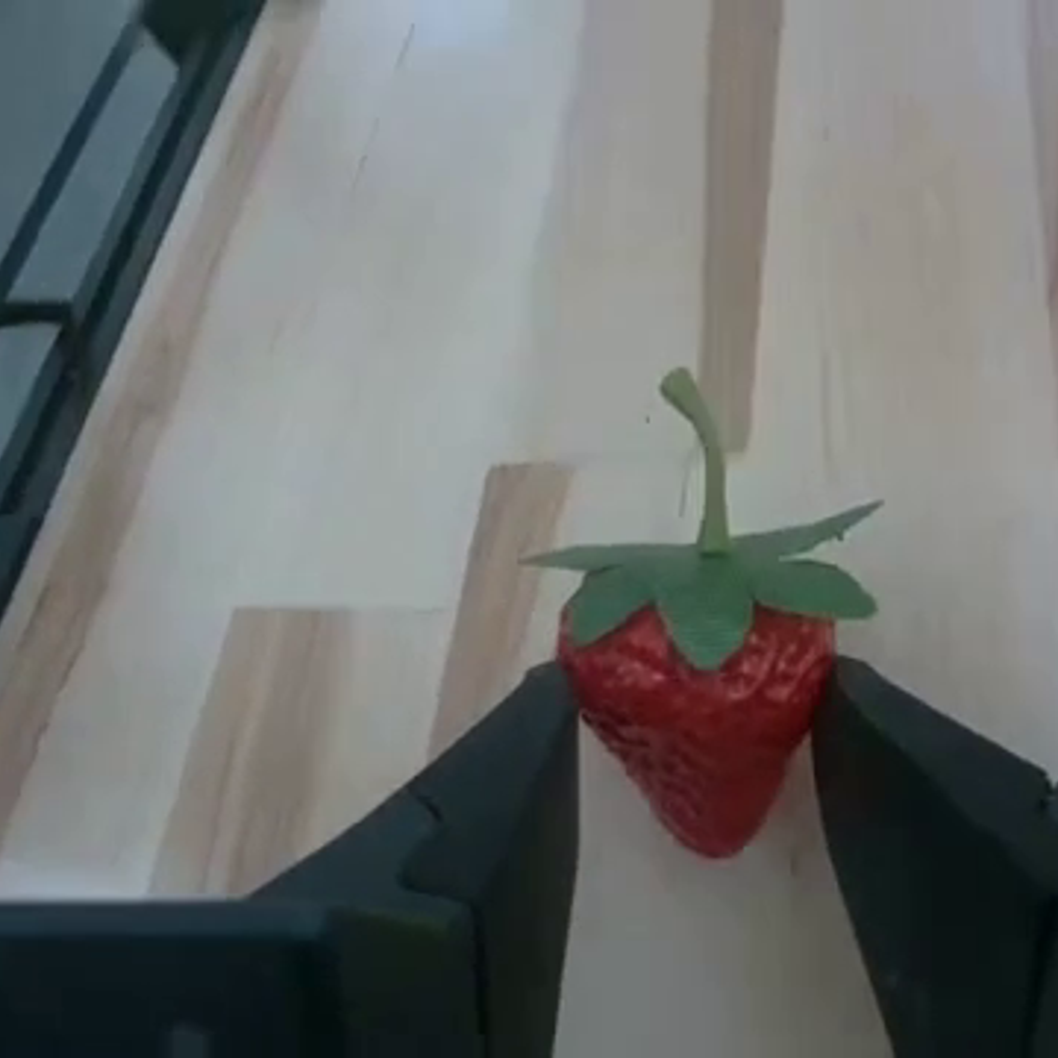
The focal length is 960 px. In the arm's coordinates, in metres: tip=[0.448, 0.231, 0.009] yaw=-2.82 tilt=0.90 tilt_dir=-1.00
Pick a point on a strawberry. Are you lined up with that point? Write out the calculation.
Strawberry: pixel (697, 692)
Going straight down, the gripper lands at: (699, 697)
Error right in the image ≈ 0.002 m
Error up in the image ≈ -0.004 m
Image right, in the arm's axes = (cos(yaw), sin(yaw)) = (cos(-2.82), sin(-2.82)) = (-0.949, -0.316)
Image up, in the arm's axes = (-sin(yaw), cos(yaw)) = (0.316, -0.949)
Move = error right × image right + error up × image up = 0.002 × (-0.949, -0.316) + (-0.004) × (0.316, -0.949) = (-0.003, 0.003) m
Goal = tip + move = (0.448, 0.231) + (-0.003, 0.003) = (0.445, 0.234) m
Distance to move = √((-0.003)² + 0.003²) = 0.004 m
Lined up (within 0.02 m)? 0.004 < 0.02, so yes
